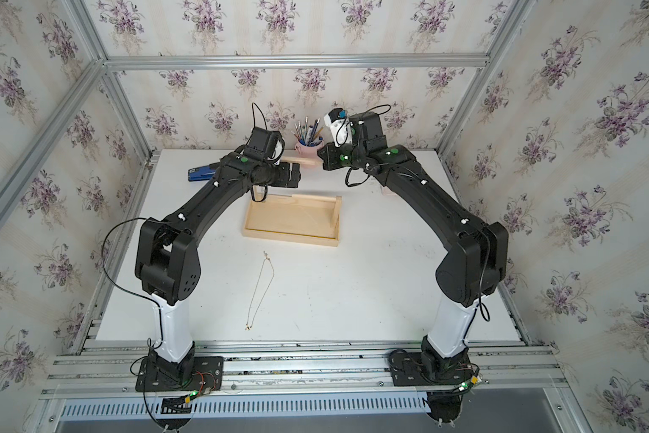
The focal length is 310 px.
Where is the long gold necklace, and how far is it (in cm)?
(253, 297), 86.7 cm
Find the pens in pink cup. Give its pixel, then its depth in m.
(306, 134), 1.138 m
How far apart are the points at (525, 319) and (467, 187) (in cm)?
44.7
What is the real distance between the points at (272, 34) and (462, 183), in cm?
86.9
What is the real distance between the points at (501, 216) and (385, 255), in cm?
38.3
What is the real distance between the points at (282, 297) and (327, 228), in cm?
27.3
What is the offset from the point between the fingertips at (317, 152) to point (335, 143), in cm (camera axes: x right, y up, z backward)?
3.3, 1.2, 10.9
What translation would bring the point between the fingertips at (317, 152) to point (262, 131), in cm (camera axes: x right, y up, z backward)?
-14.0, 3.2, 16.6
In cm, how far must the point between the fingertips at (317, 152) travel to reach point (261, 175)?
25.0
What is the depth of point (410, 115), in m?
1.162
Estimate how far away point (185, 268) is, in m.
0.484
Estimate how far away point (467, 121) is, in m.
1.121
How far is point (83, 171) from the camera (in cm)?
90.8
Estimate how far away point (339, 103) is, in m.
1.119
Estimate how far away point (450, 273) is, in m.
0.509
